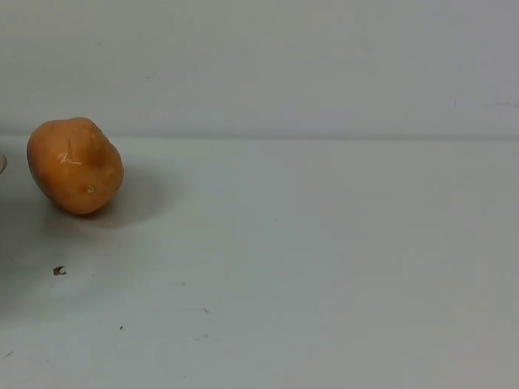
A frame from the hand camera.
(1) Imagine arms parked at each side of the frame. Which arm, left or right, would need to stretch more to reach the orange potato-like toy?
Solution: right
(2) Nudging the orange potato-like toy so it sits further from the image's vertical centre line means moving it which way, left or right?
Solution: left
